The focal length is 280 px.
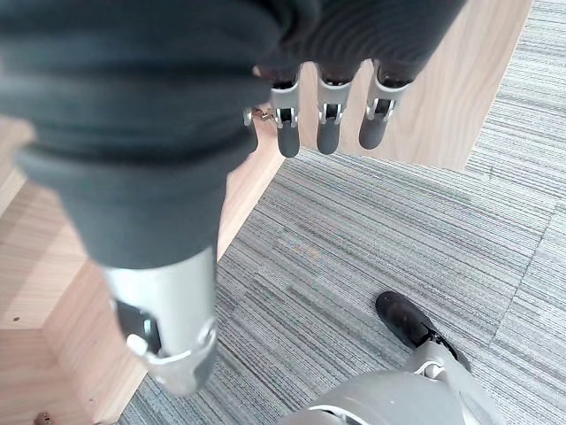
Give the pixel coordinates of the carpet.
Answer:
(371, 240)

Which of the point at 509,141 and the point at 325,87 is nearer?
the point at 325,87

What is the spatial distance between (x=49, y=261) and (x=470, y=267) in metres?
0.817

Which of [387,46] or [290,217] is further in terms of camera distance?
[290,217]

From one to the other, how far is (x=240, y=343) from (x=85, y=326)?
325 mm

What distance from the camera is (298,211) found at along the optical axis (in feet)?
2.275

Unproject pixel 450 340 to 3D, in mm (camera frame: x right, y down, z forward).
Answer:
(328, 207, 507)

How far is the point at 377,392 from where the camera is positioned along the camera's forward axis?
0.558 ft

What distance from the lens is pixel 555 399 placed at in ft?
1.434

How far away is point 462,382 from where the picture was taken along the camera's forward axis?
0.985 ft

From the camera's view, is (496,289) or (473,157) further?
(473,157)

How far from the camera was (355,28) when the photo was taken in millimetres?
71

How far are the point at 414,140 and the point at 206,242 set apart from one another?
55.0cm

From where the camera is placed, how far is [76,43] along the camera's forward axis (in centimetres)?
4.1

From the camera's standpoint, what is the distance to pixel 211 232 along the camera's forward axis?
0.233 feet

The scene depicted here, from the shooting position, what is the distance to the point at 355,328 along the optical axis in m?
0.558

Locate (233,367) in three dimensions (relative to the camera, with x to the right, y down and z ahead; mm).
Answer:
(-78, 307, 610)

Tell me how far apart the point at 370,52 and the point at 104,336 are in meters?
0.659
